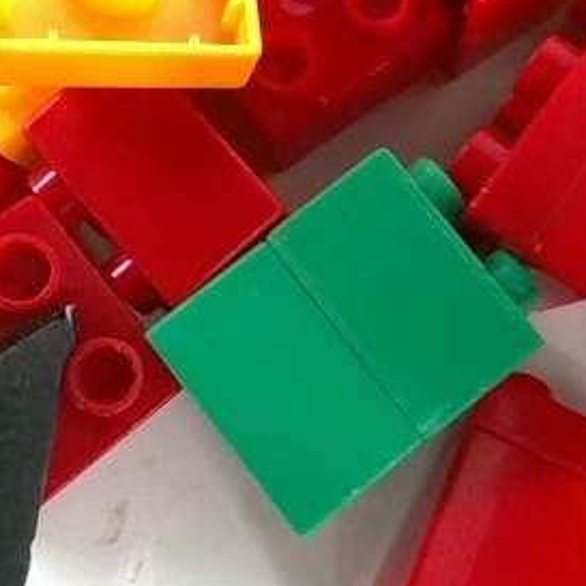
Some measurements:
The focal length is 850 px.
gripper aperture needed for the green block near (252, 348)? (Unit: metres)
Just about 0.018 metres.
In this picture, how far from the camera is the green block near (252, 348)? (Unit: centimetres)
That's 10.1 centimetres.
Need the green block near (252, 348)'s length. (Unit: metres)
It's about 0.030 metres long.
